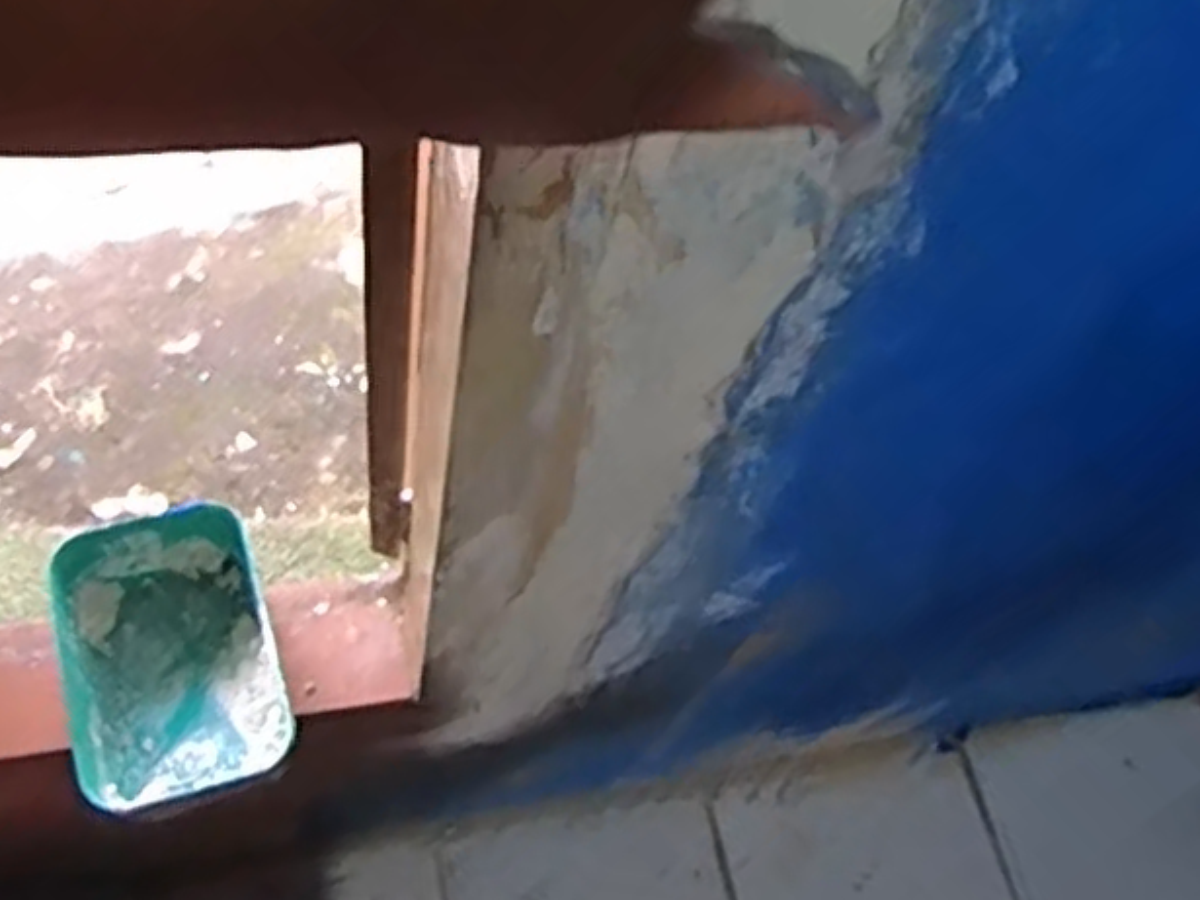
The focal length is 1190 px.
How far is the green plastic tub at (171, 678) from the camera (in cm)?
84.2
